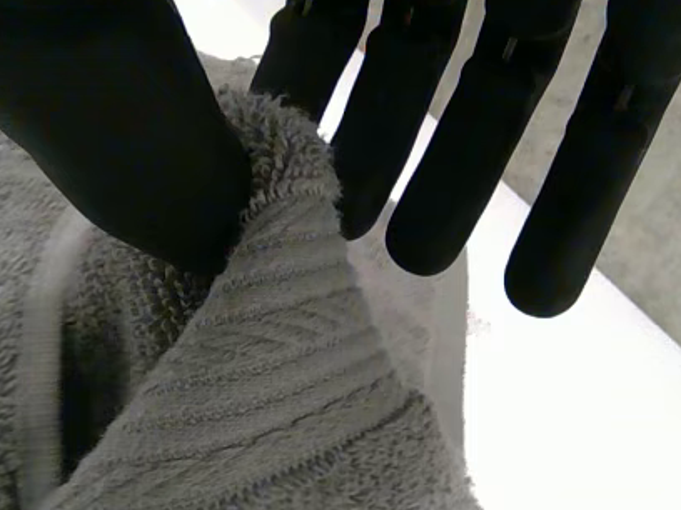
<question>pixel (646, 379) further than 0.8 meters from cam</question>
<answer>no</answer>
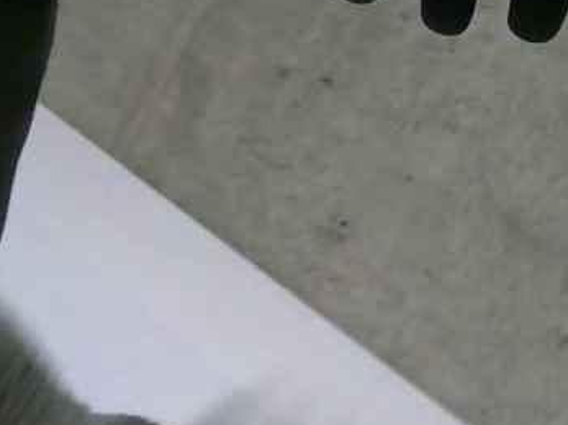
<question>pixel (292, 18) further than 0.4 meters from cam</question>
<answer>yes</answer>
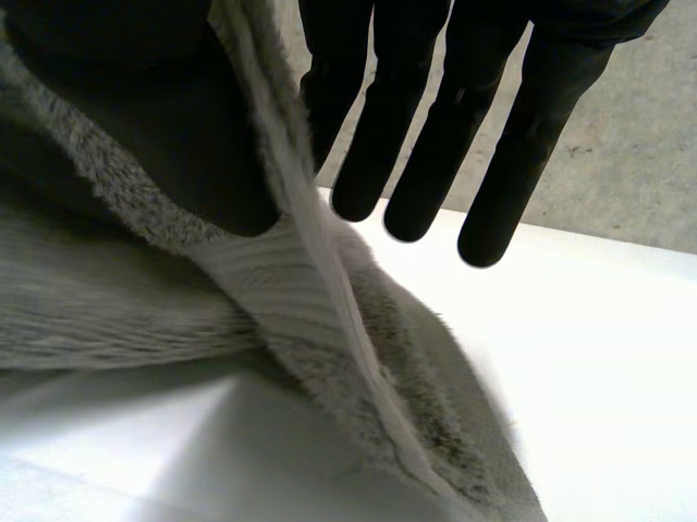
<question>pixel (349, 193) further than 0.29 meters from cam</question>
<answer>no</answer>
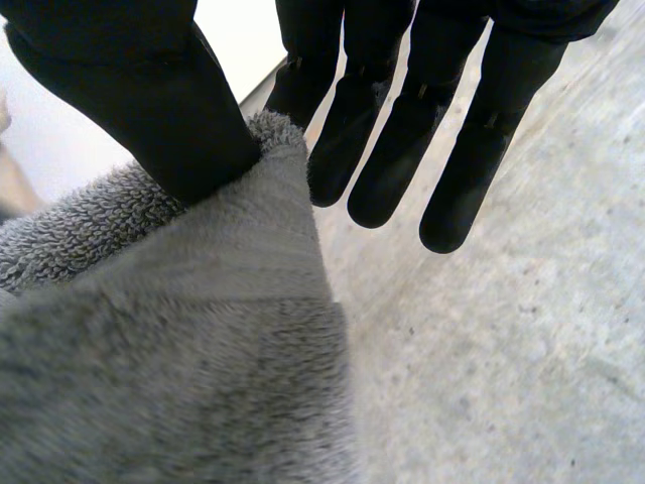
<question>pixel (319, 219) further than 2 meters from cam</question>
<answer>no</answer>
